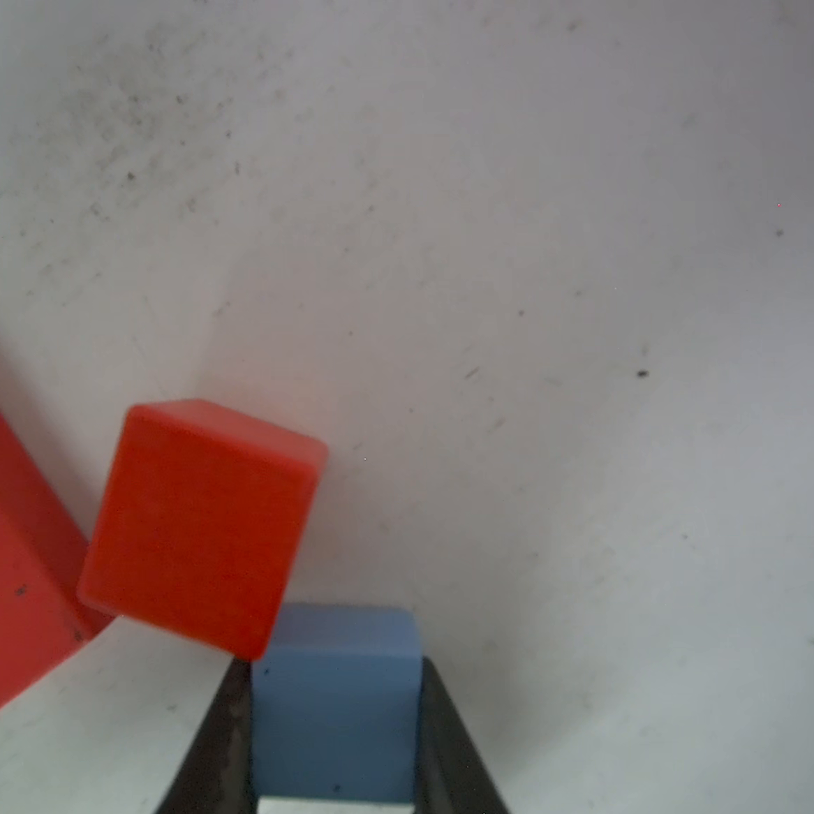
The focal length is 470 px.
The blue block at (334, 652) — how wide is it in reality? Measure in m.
The blue block at (334, 652): about 0.028 meters.
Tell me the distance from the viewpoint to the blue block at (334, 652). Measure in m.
About 0.080 meters.
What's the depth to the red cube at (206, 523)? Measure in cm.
7.3 centimeters.
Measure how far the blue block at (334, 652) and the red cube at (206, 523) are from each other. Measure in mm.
My estimate is 30 millimeters.
